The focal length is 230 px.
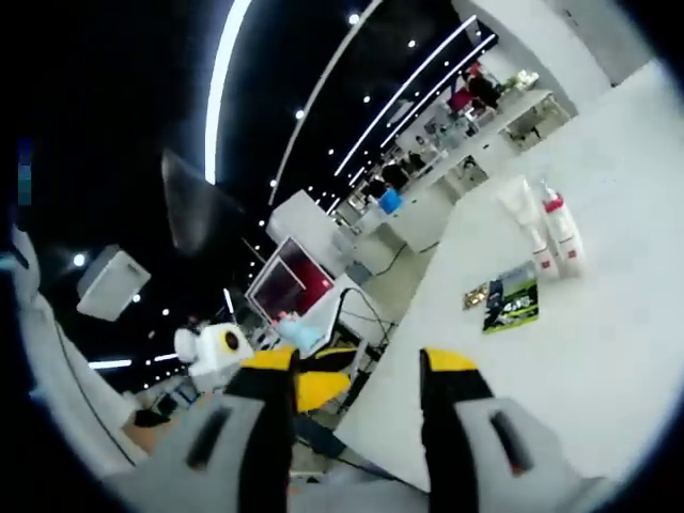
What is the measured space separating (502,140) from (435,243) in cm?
169.7

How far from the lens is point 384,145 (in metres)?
5.210

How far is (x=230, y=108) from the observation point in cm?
180.5

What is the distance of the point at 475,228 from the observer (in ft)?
2.330

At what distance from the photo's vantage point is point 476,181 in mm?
3381

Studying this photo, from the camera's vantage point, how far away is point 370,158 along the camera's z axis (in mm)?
5186

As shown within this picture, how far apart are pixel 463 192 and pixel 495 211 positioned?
272.8 cm

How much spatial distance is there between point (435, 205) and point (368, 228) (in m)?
1.366

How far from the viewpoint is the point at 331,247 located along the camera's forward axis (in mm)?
4782

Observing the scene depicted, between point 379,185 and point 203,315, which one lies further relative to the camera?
point 379,185

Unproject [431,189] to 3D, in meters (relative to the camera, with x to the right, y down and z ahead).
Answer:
(0.915, -0.751, 2.587)

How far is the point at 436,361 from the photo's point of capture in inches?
3.51

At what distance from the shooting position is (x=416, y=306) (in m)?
0.648

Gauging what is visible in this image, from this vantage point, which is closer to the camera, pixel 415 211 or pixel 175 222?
pixel 175 222

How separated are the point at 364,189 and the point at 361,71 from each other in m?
2.743

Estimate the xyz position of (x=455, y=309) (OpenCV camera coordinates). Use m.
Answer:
(0.233, 0.139, 0.480)

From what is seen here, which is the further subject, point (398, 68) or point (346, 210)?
point (346, 210)
